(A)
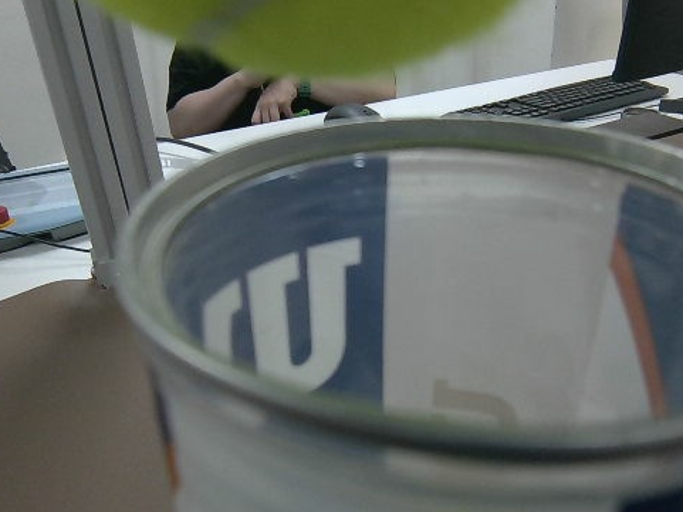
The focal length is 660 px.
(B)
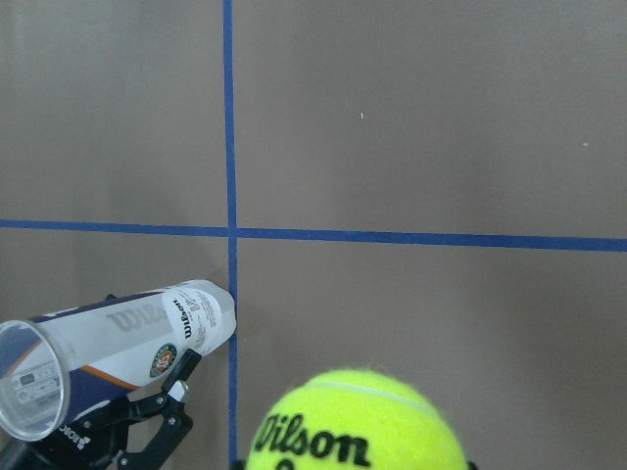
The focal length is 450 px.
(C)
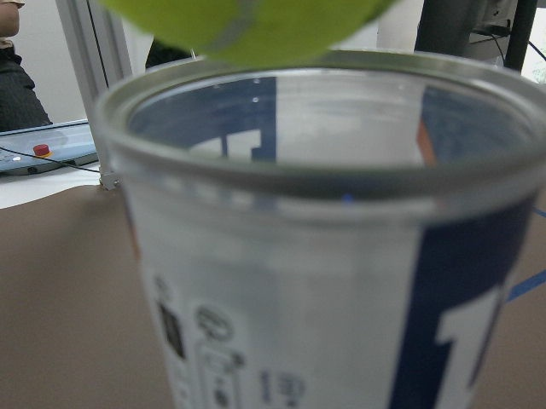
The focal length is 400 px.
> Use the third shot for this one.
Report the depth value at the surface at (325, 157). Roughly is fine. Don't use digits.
twenty centimetres
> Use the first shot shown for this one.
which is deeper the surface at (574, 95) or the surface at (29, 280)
the surface at (574, 95)
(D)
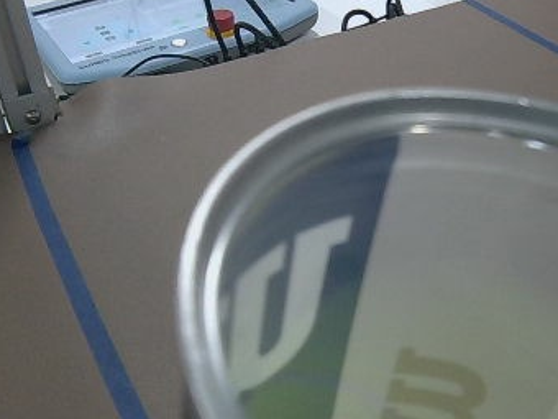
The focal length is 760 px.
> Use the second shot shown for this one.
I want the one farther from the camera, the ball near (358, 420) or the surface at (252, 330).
the surface at (252, 330)
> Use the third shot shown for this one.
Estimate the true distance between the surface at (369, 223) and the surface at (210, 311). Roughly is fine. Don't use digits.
five centimetres
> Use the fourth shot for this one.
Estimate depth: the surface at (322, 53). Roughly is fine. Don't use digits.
sixty centimetres
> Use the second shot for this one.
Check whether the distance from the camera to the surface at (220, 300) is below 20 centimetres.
no
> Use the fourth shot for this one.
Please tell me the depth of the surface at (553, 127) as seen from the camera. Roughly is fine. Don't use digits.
seventeen centimetres
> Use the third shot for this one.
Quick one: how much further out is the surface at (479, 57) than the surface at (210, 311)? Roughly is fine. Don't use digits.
eighty-seven centimetres
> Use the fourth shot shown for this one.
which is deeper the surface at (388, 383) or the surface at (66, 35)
the surface at (66, 35)
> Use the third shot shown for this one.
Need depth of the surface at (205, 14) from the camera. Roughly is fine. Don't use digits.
fifteen centimetres
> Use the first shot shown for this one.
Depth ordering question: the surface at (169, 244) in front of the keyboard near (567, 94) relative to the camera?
yes
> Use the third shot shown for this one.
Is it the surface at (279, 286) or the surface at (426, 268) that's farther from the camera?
the surface at (426, 268)
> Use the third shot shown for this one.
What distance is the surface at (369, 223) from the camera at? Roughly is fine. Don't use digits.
eleven centimetres
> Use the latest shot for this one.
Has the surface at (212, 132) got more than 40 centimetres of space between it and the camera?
yes
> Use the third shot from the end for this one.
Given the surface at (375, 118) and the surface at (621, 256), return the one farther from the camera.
the surface at (375, 118)
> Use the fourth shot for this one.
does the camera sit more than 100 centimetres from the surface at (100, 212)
no
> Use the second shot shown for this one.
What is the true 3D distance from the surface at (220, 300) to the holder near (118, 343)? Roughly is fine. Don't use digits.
thirteen centimetres
